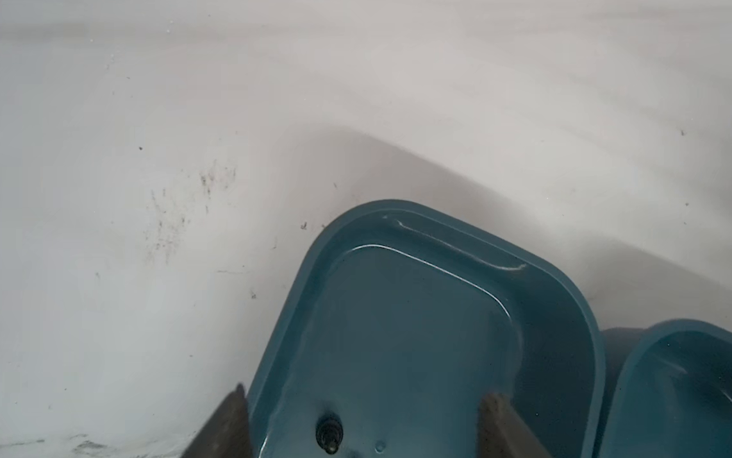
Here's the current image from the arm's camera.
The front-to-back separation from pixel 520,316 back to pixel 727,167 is 4 cm.
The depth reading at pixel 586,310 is 23 cm.
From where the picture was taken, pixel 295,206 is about 28 cm away.
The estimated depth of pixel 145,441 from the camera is 26 cm.
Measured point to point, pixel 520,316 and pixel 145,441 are 23 cm apart.
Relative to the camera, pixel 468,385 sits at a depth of 28 cm.
